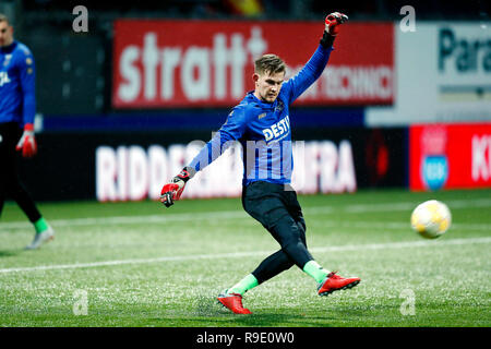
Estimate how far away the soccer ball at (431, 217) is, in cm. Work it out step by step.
Opposite edges: (410, 219), (451, 219)
Physical size ~ 31.5 cm
Apparent size = 451 - 410 = 41 px
Focal length ~ 1080 px
Distance from the camera = focal length * physical size / apparent size = 1080 * 31.5 / 41 = 829.8 cm
